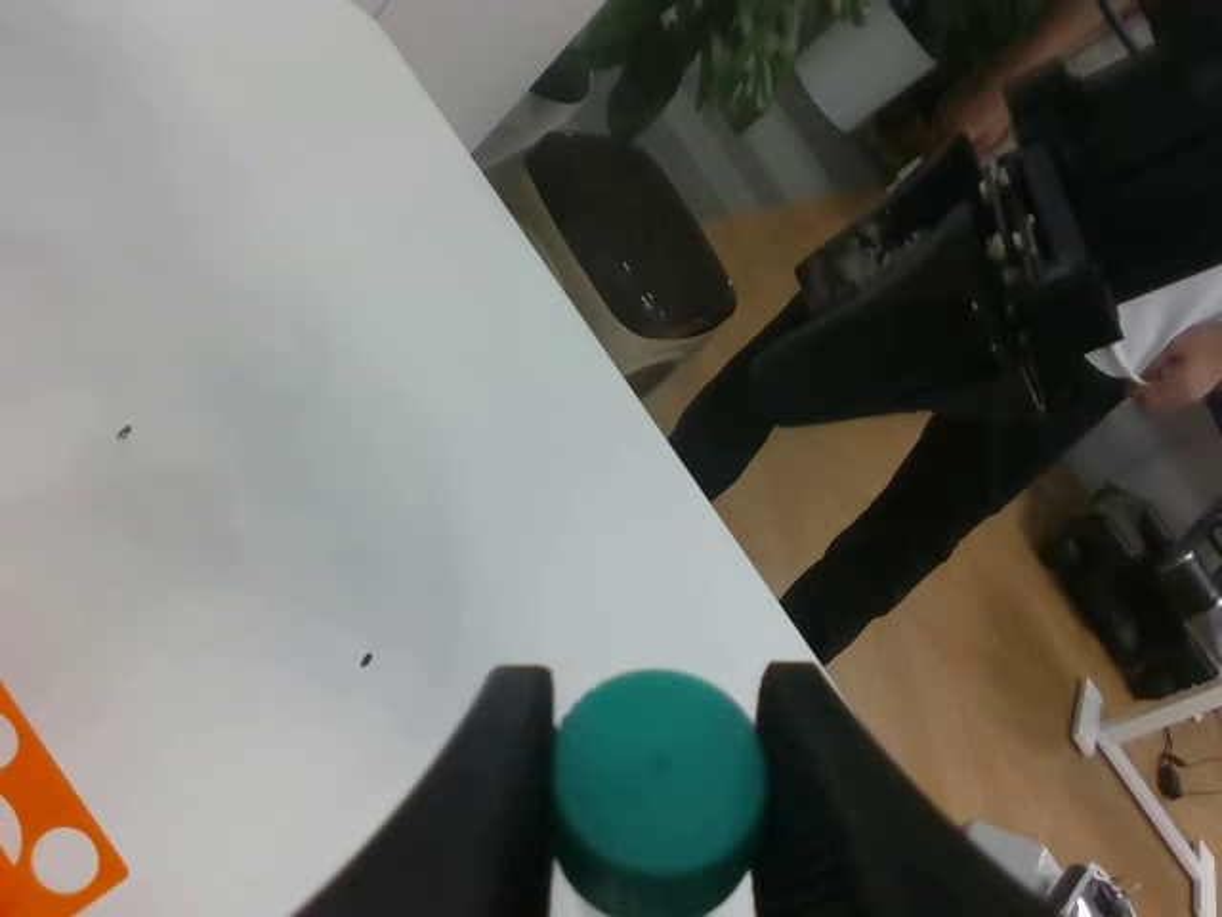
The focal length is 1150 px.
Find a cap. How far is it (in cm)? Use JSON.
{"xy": [659, 780], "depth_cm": 10.6}
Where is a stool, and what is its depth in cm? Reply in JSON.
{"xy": [629, 237], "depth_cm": 140.3}
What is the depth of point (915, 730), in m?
1.983
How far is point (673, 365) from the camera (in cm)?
143.3
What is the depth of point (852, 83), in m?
2.942
